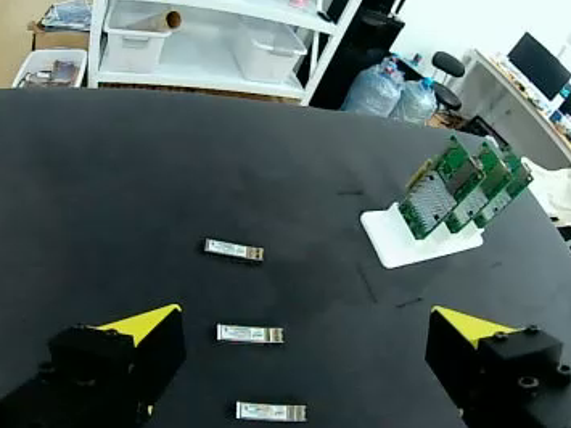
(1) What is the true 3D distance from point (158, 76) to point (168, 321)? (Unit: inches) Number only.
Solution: 59
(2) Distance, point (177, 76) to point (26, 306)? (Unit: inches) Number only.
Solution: 55
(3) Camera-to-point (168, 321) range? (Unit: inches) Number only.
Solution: 4
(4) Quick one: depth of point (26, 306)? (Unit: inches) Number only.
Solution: 8
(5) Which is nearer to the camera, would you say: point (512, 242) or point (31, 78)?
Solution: point (512, 242)
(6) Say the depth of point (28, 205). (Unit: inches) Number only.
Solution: 10
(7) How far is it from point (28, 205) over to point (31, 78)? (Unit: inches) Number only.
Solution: 49
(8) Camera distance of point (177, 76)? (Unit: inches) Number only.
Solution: 54
